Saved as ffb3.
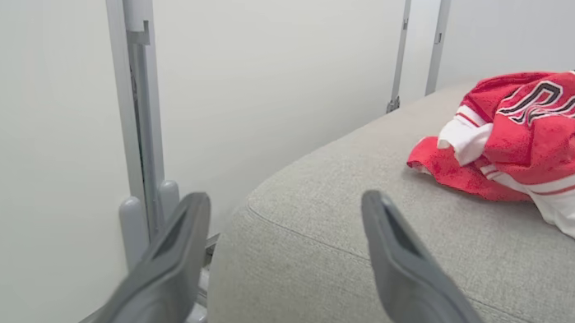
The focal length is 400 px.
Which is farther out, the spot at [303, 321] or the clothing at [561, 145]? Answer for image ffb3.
The spot at [303, 321].

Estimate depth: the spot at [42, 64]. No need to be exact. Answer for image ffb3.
Around 19 inches.

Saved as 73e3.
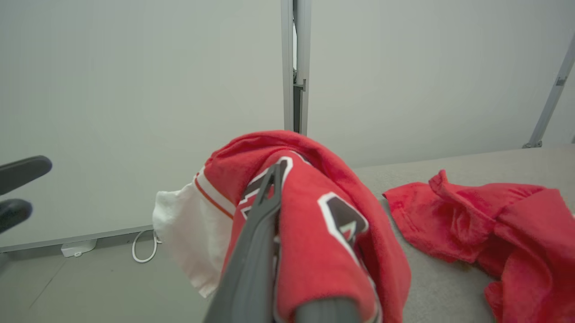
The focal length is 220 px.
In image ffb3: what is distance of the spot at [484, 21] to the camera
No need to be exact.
Around 48 inches.

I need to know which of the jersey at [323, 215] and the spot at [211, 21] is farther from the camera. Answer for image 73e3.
The spot at [211, 21].

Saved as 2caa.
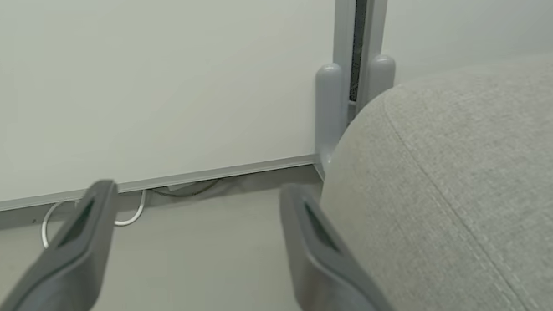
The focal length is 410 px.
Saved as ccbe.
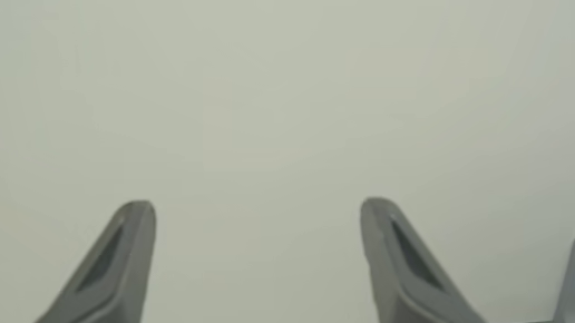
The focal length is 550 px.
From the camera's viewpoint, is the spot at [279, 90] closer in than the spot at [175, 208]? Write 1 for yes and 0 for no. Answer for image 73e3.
0

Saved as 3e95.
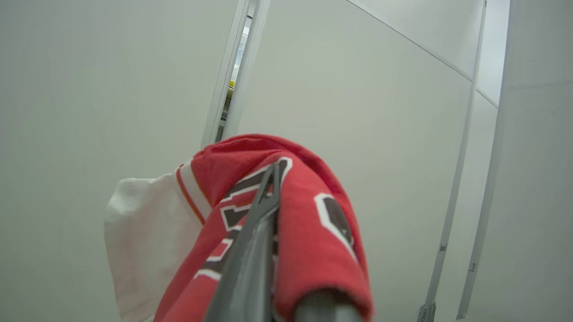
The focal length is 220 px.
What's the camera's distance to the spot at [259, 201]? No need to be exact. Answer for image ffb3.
Around 17 inches.

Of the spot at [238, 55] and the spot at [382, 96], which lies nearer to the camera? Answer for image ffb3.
The spot at [238, 55].

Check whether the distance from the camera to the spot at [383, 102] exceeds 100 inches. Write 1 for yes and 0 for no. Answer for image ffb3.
0

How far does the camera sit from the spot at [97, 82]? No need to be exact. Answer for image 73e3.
Around 20 inches.

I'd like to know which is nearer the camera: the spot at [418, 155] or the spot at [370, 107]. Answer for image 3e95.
The spot at [370, 107].

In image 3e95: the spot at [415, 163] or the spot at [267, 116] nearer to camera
The spot at [267, 116].

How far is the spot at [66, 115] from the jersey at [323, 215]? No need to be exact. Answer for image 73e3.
Around 29 inches.

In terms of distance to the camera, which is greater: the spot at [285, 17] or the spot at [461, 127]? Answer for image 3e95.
The spot at [461, 127].

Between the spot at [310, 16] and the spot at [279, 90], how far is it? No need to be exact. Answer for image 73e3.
Around 8 inches.

